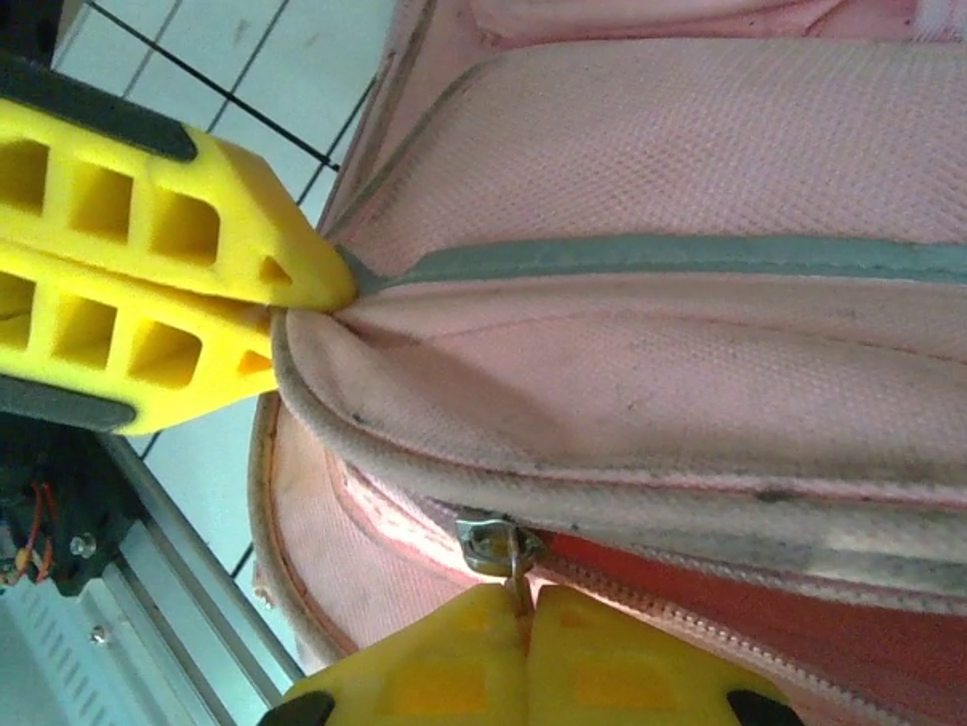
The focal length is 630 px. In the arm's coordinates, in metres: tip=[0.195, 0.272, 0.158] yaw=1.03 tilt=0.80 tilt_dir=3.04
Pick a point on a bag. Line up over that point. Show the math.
Bag: at (689, 313)
Spot straight below the gripper: (690, 575)
Gap right in the picture ~ 0.026 m
Gap up in the picture ~ 0.046 m
Picture right, in the arm's axes = (cos(yaw), sin(yaw)) = (cos(1.03), sin(1.03)) = (0.515, 0.857)
Picture up, in the arm's axes = (-sin(yaw), cos(yaw)) = (-0.857, 0.515)
Move = gap right * picture right + gap up * picture up = 0.026 * (0.515, 0.857) + 0.046 * (-0.857, 0.515) = (-0.026, 0.046) m
Target = tip + move = (0.195, 0.272) + (-0.026, 0.046) = (0.169, 0.318) m
Length of the move = sqrt((-0.026)**2 + 0.046**2) = 0.053 m
Lined up before the move (within 0.02 m)? 0.053 >= 0.02, so no
